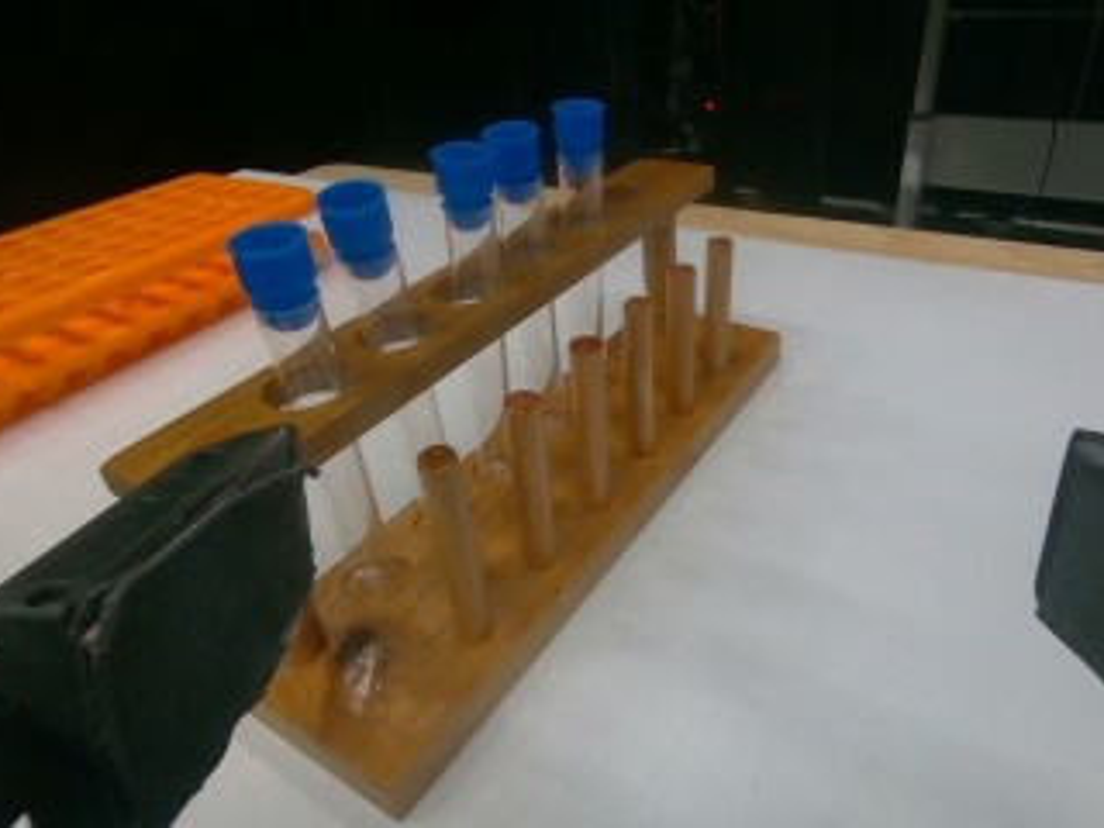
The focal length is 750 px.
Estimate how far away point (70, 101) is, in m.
1.098
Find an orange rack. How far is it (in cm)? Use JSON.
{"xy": [5, 319], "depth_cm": 32.8}
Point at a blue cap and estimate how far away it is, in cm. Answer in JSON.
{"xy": [270, 250], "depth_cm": 16.1}
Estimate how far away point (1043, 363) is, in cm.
32.0
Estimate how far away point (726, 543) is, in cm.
24.6
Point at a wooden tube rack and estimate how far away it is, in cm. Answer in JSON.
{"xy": [381, 702], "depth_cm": 18.7}
